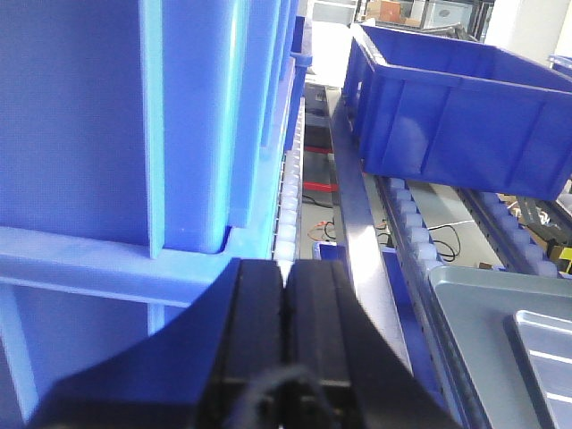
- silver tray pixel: <545, 357>
